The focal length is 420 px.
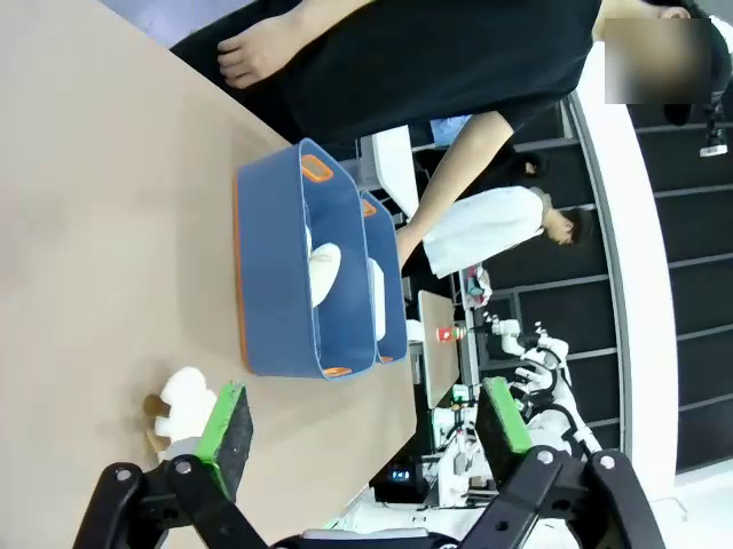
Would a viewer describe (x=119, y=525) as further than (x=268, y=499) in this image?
No

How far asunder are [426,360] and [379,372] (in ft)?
3.914

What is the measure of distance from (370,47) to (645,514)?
672 millimetres

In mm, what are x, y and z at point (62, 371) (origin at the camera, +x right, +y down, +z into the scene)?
(-219, 65, 238)

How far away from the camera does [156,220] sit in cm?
35.4

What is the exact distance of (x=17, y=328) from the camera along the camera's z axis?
208mm

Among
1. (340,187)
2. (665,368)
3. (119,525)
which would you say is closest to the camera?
(119,525)

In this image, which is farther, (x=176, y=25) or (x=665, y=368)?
(x=665, y=368)

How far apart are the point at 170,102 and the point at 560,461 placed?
1.486 ft

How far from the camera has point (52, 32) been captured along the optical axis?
228 millimetres

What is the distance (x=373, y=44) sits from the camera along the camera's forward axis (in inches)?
22.95

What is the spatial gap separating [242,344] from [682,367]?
16.364 feet

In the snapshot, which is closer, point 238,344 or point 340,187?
point 238,344

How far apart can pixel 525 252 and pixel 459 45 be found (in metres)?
4.106

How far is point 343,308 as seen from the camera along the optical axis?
0.613 meters

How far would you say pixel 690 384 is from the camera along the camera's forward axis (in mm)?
3621

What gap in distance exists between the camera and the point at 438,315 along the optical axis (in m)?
2.396

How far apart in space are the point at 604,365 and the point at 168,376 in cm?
478.0

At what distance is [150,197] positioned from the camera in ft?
1.140

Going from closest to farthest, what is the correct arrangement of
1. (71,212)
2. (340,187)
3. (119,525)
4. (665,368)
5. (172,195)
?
(119,525), (71,212), (172,195), (340,187), (665,368)

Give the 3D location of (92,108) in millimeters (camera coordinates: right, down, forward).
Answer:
(-236, -149, 281)

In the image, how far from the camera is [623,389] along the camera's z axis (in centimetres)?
396.1

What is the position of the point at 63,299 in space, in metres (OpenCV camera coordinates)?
(-0.222, 0.014, 0.249)
